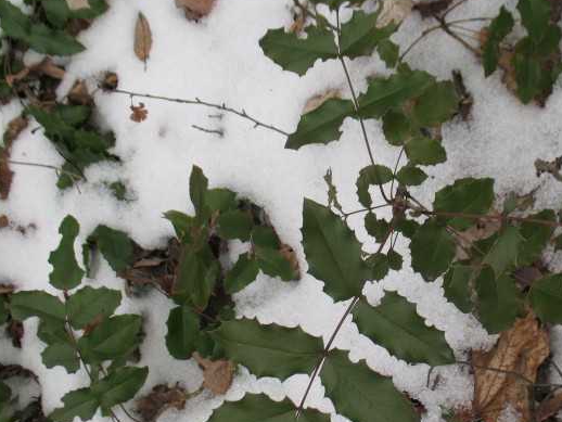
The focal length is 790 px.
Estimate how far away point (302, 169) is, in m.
0.445
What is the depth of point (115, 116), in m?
0.475
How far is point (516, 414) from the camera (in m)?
0.429
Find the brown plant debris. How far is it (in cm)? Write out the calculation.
Pixel: (509, 371)
Edge pixels: (484, 421), (535, 316)
Span in pixels = sqrt((535 - 484)^2 + (421 - 316)^2) = 117 px
Actual span: about 6.3 cm
Distance from the camera = focal length * actual span / span in pixels = 790 * 6.3 / 117 = 42.5 cm
